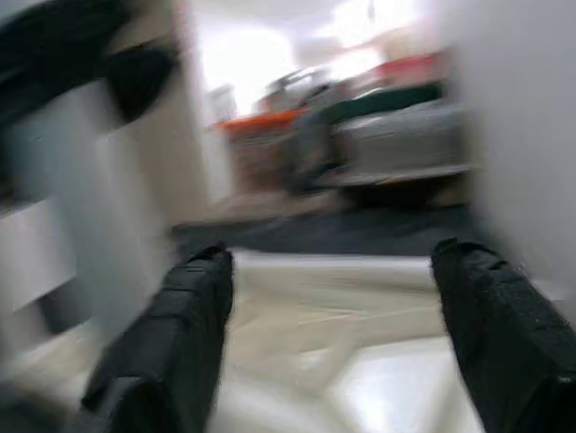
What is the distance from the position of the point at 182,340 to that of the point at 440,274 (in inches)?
2.47

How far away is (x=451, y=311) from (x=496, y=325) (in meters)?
0.020

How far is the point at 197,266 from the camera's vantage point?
89mm

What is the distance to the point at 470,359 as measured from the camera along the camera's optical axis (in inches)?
3.19

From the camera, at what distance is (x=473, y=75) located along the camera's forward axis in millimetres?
792

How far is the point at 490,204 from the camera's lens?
0.766 m

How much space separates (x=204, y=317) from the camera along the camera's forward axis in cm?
7.8

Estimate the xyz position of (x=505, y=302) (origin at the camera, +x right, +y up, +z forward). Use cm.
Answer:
(3.8, -1.5, 7.0)

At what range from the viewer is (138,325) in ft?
0.225

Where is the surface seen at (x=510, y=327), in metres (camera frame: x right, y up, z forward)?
(0.038, -0.019, 0.067)

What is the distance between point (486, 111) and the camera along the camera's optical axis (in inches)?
29.91

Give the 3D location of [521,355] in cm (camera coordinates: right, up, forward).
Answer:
(3.8, -2.2, 6.4)

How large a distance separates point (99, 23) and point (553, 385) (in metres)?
0.152

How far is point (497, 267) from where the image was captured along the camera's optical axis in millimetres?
81

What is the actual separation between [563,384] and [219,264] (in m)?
0.067

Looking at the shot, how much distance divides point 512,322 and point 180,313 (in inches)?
2.22

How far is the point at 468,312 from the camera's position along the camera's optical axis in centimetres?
8.1
